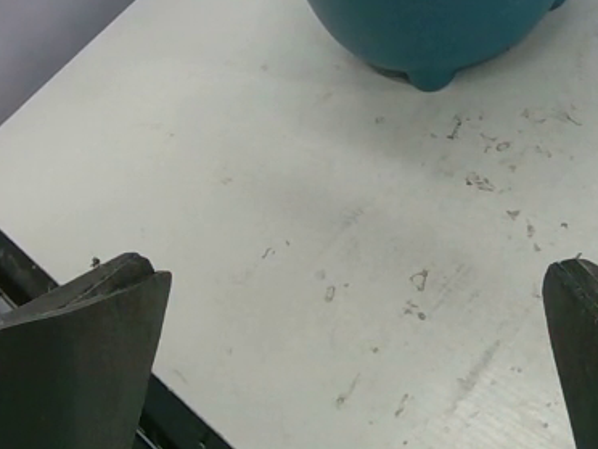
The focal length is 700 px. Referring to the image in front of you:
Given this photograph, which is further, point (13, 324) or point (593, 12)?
point (593, 12)

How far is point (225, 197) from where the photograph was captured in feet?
1.77

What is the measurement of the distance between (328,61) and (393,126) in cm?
10.1

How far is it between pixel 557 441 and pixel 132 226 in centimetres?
35.3

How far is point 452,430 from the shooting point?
1.237 feet

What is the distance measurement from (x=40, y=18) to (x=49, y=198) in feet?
0.75

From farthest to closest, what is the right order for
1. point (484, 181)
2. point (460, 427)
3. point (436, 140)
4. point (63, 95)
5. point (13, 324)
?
point (63, 95) > point (436, 140) > point (484, 181) > point (460, 427) > point (13, 324)

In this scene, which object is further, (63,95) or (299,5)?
(63,95)

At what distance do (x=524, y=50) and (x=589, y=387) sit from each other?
1.413 feet

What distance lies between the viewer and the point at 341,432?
402mm

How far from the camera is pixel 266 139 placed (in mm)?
556

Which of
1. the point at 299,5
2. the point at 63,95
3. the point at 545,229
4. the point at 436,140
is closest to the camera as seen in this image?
the point at 545,229

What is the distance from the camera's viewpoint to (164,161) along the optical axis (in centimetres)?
58.8

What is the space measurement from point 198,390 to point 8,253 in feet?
0.80

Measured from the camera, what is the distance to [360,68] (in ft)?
1.83

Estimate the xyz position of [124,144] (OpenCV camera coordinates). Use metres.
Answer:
(-0.150, -0.071, 0.622)

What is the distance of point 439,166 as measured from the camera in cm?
47.5

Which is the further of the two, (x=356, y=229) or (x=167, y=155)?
(x=167, y=155)

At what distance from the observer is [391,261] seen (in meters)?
0.45

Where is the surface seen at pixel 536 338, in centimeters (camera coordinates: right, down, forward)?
(13.4, 6.4, 38.5)

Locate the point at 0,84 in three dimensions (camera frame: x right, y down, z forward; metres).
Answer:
(-0.303, -0.144, 0.737)

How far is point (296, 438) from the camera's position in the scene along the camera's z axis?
1.351ft

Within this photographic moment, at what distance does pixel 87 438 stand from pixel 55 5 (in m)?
0.71
